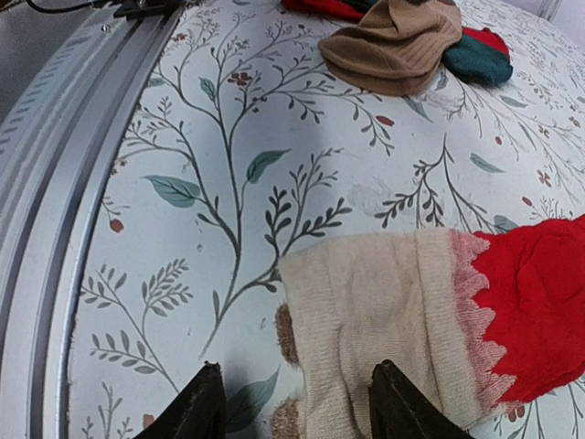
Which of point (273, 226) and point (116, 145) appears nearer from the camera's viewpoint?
point (273, 226)

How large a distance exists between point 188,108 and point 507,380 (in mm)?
208

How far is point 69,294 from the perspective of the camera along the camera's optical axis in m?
0.109

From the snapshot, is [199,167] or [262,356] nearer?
[262,356]

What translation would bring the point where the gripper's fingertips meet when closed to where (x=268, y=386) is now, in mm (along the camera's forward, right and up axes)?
(6, -10, -7)

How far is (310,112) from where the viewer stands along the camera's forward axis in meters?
0.173

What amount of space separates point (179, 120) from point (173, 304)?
10.5 centimetres

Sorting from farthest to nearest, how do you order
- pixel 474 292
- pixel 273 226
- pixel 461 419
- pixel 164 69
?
pixel 164 69
pixel 273 226
pixel 474 292
pixel 461 419

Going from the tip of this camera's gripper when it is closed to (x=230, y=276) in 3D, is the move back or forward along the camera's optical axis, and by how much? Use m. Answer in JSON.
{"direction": "forward", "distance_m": 0.027}

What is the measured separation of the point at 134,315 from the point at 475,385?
0.131 meters

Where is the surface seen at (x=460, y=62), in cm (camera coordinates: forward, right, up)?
(20.6, 13.4, 12.5)

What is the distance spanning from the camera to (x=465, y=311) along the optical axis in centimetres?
10.0

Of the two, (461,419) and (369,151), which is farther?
(369,151)

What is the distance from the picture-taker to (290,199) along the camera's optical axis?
5.51 inches

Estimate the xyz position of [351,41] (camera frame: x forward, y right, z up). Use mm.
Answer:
(188, 39, 120)

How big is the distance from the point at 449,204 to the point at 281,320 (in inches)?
3.93

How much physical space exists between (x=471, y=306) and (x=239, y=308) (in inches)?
3.45

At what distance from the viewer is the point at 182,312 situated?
111mm

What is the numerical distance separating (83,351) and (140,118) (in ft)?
0.433

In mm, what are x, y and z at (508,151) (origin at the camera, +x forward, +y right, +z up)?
(171, 143, 44)

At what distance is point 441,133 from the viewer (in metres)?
0.172

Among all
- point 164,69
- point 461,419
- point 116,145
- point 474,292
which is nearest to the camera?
point 461,419

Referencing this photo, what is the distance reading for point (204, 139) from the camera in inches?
6.20

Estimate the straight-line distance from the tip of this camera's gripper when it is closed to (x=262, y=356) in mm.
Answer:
17

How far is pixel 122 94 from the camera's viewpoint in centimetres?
17.8

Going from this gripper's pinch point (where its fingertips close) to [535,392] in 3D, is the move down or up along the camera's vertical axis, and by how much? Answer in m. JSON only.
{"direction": "down", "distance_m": 0.021}

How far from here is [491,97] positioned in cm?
20.3
